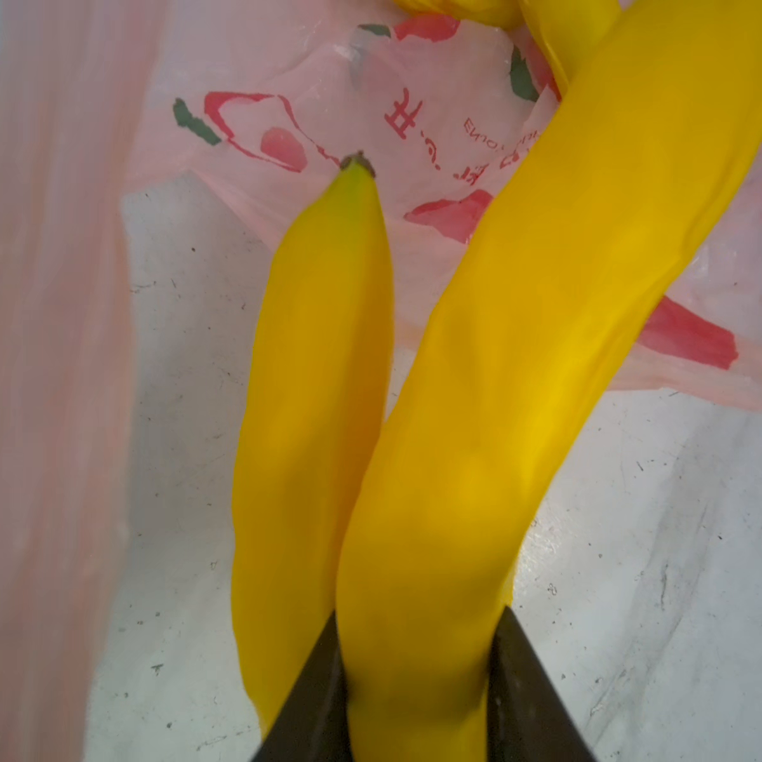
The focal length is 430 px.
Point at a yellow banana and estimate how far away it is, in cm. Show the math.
Location: (606, 210)
Endpoints: (436, 307), (606, 386)
Apparent size = sqrt((606 - 436)^2 + (386 - 307)^2) = 187 px
True size: about 2.9 cm
Distance = focal length * true size / apparent size = 430 * 2.9 / 187 = 6.7 cm
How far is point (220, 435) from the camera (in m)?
0.166
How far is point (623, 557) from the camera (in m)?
0.198
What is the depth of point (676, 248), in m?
0.064
